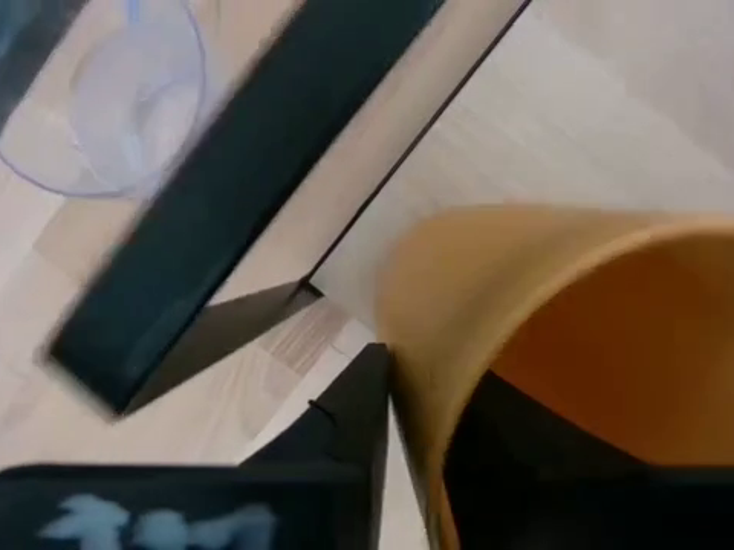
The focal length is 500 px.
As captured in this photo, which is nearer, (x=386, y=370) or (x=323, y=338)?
(x=386, y=370)

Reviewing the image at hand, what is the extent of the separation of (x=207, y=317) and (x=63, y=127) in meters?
0.197

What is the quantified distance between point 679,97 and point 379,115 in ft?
0.381

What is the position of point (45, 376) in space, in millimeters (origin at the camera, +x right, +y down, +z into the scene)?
(-159, 50, 239)

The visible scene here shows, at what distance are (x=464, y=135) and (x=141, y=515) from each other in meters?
0.167

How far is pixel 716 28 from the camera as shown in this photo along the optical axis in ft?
0.570

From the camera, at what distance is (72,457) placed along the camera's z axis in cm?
24.2

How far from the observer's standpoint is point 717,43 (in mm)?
174

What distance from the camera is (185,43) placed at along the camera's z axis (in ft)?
0.735

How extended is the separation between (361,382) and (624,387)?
0.074 m

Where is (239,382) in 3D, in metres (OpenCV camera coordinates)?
(-0.061, 0.052, 0.236)

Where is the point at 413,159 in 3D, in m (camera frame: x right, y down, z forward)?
(0.017, -0.042, 0.180)

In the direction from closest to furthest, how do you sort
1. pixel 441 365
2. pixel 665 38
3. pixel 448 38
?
pixel 441 365 < pixel 665 38 < pixel 448 38

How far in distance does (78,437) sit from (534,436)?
0.816 feet

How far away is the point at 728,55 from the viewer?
0.174m

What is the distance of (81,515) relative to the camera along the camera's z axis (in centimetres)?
3.6

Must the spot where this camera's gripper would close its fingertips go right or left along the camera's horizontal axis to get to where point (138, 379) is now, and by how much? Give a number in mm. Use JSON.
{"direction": "left", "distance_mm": 32}

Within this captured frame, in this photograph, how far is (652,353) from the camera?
116 mm

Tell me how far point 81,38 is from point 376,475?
0.809 ft

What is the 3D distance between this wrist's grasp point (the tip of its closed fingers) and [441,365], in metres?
0.031

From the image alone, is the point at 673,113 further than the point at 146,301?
Yes

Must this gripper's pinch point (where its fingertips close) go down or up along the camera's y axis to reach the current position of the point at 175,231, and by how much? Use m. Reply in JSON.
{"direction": "up", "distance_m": 0.023}

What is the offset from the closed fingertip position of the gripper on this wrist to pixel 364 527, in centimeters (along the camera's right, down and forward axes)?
(-0.9, 1.0, -5.3)

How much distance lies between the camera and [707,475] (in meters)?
0.035

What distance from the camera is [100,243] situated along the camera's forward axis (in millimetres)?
234

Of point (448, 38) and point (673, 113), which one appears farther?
point (448, 38)

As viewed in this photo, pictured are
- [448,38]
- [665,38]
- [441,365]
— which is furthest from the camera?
[448,38]
